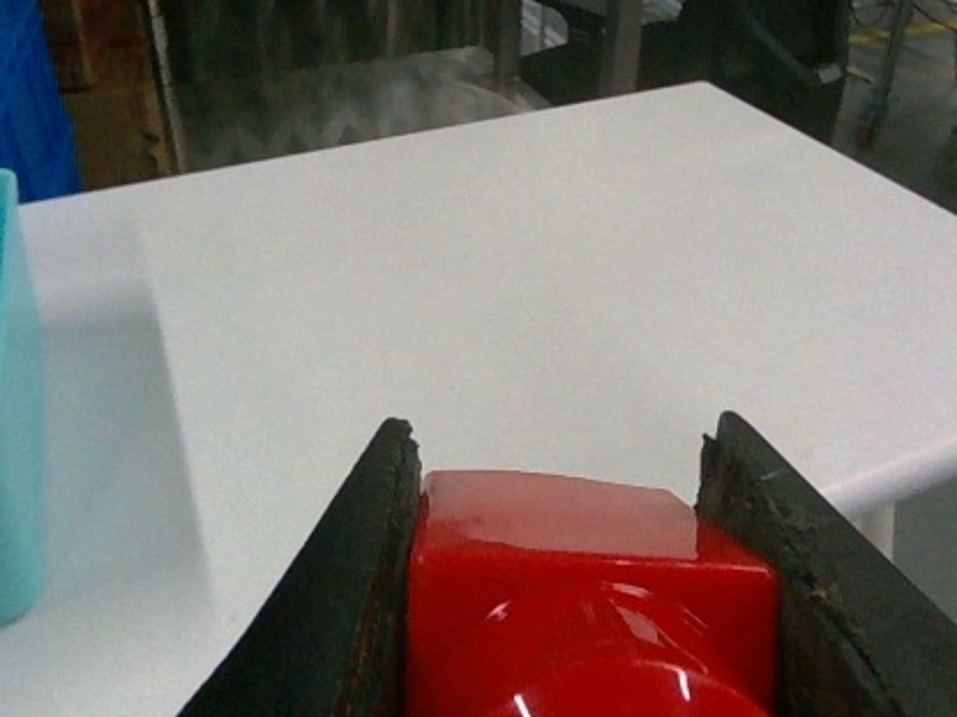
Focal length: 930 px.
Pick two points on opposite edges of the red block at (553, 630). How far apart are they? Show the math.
Real span ≈ 3.1 cm
Opposite edges: (409, 630), (775, 630)
Span in the image = 775 - 409 = 366 px
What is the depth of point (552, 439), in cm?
48.4
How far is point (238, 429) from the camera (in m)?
0.481
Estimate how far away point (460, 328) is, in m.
0.567
